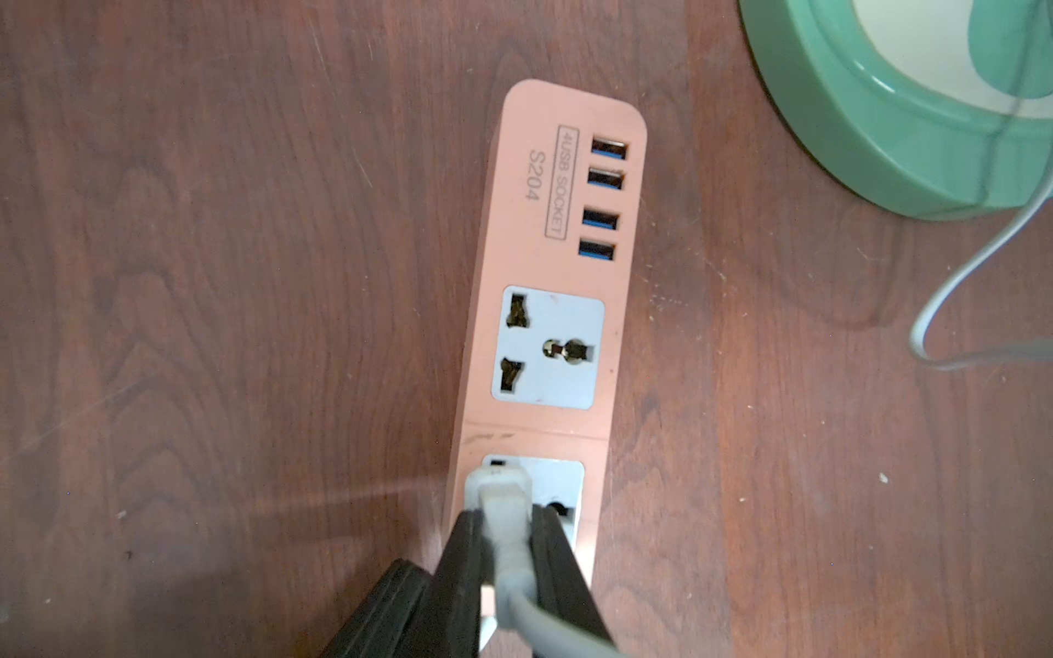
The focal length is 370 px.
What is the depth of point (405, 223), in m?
0.15
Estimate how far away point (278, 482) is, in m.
0.14
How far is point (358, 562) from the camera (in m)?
0.14
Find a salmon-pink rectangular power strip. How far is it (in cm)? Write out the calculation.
Location: (561, 202)
Edges: (469, 319), (622, 338)
Apparent span = √((622 - 469)² + (338 - 319)²) = 154 px
Actual span ≈ 4.7 cm
Depth = focal length · actual span / apparent span = 370 · 4.7 / 154 = 11.3 cm
